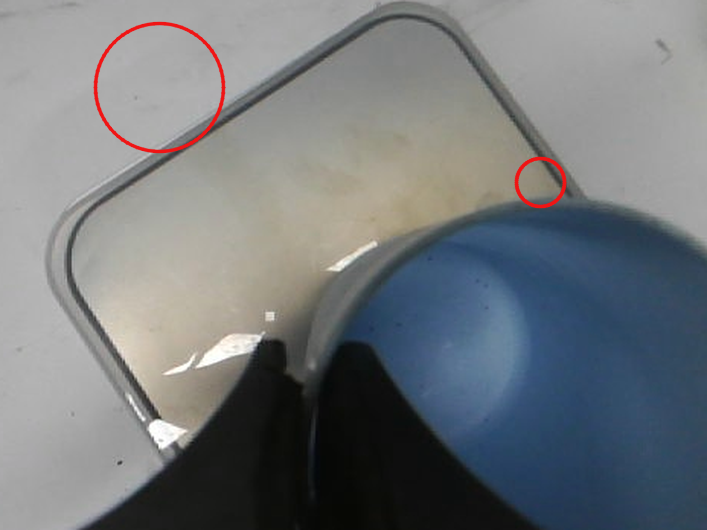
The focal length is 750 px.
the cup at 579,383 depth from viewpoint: 16.9 centimetres
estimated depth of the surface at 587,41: 26.1 centimetres
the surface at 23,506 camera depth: 24.0 centimetres
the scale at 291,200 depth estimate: 21.2 centimetres
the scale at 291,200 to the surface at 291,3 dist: 8.4 centimetres
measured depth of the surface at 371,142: 21.5 centimetres
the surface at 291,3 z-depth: 25.5 centimetres
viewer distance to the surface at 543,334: 17.7 centimetres
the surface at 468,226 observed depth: 16.0 centimetres
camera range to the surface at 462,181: 21.6 centimetres
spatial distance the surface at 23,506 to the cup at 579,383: 17.8 centimetres
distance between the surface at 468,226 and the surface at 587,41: 13.6 centimetres
